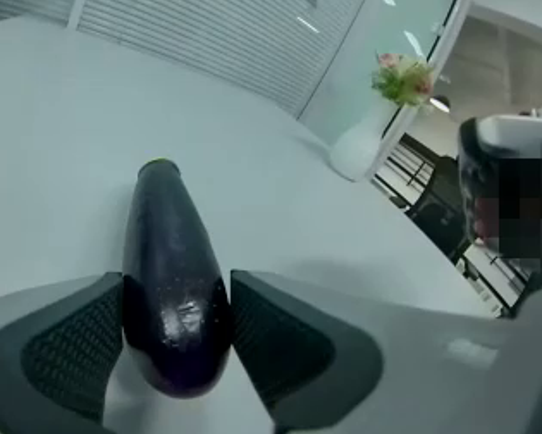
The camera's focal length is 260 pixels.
Camera distance of the dark eggplant at column 167, row 226? In centimeters, please. A rough figure will do.

12 cm

I want to know how far the surface at column 78, row 55 is from the camera. In centimeters, please. A rough figure will do.

37 cm

I want to know how far the surface at column 155, row 28 is from the camera. In centimeters, please. A rough figure will do.

65 cm

Measure how far the surface at column 320, row 74 and the dark eggplant at column 167, row 226 are from each other. In centimeters, please. A rough figure will do.

130 cm

Does the camera see the surface at column 320, row 74 from a shorter distance than the surface at column 69, row 192? True or false?

false

camera to the surface at column 59, row 326 distance pls
In centimeters, please. A rough figure will do.

6 cm

For this image, determine the depth of the surface at column 210, row 90. In centimeters, please. A rough figure will do.

66 cm

